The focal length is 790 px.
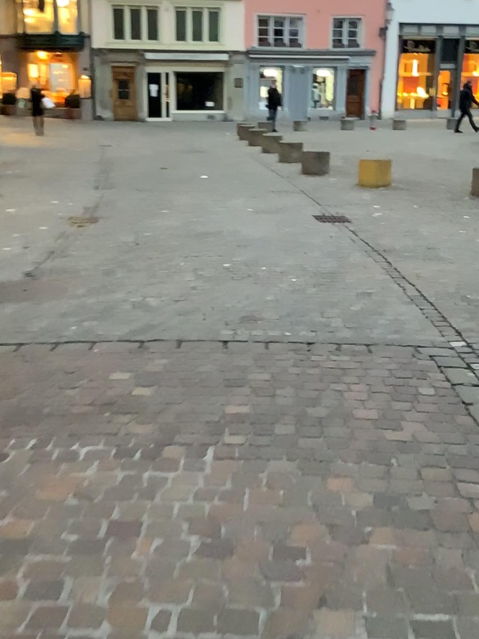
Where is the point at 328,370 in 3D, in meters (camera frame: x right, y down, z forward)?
(0.45, 0.26, 4.00)

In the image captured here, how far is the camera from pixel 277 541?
246 centimetres

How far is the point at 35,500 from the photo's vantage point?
2.71m

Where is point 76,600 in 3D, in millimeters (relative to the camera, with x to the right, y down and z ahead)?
(-436, 751, 2157)

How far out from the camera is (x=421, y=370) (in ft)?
13.2

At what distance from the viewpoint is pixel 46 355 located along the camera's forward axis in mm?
4243

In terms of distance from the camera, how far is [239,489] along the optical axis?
2.78 meters

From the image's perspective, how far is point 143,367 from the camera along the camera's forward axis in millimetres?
4043

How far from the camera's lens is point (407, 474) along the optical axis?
2916mm

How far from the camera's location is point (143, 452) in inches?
121

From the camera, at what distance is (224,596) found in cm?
218

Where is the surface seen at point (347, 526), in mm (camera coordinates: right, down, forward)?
(343, 655, 2557)
